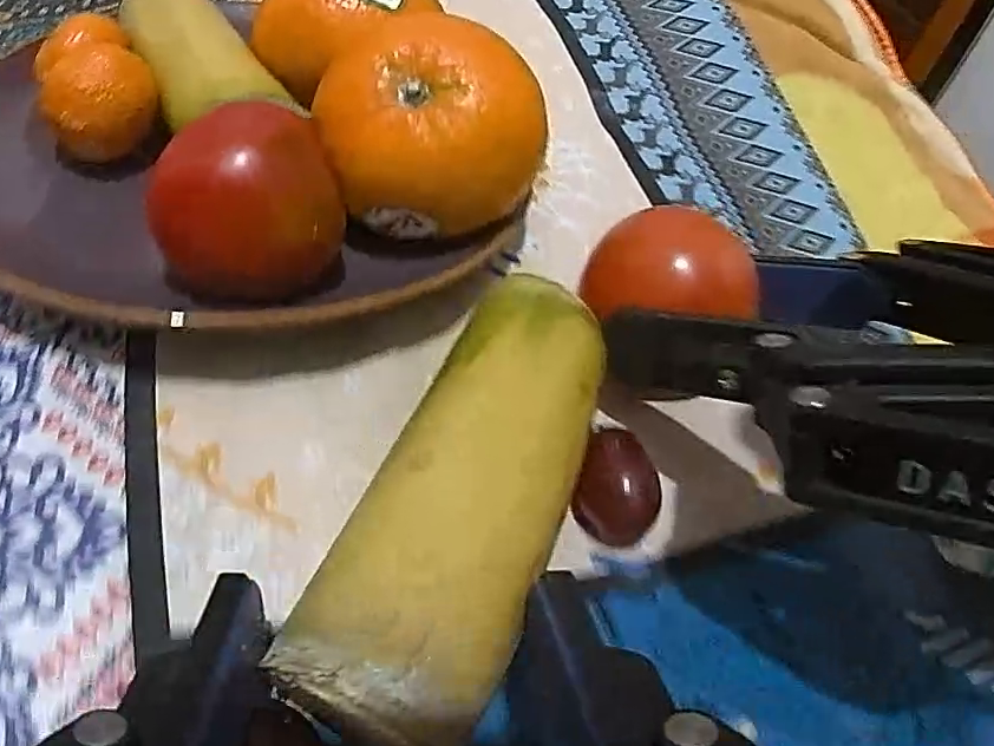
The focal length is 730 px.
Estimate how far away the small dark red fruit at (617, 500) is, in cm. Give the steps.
Real size ≈ 2.6 cm
Edges: (604, 545), (636, 437)
Size in the image = √((636 − 604)² + (545 − 437)²) = 113 px
Depth = focal length × real size / size in the image = 730 × 2.6 / 113 = 16.8 cm
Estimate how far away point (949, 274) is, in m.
0.146
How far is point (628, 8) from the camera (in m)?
0.271
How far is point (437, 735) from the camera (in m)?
0.098
